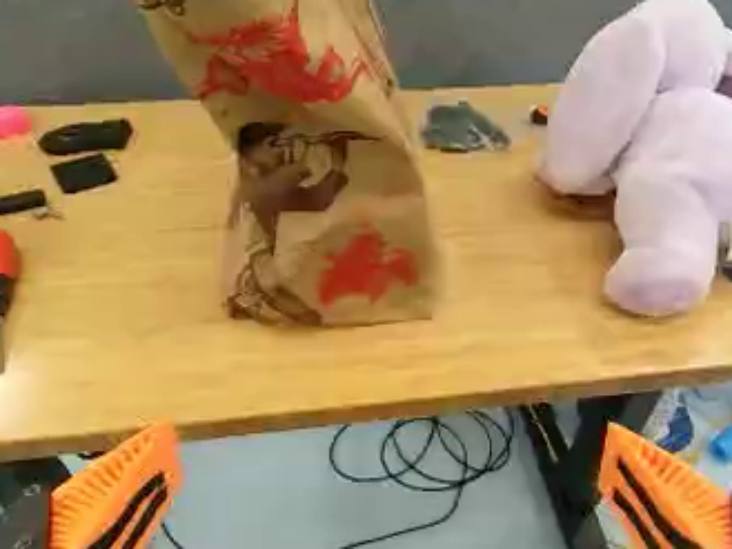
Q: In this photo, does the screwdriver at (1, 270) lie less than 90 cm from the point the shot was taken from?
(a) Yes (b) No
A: (a)
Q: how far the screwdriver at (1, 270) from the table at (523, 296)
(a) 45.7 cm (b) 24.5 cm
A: (a)
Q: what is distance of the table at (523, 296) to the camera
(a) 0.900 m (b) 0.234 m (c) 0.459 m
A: (c)
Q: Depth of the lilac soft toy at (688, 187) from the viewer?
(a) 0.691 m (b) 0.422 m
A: (b)
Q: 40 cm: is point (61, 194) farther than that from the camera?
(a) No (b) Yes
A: (b)
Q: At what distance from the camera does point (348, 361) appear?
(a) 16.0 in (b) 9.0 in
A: (a)
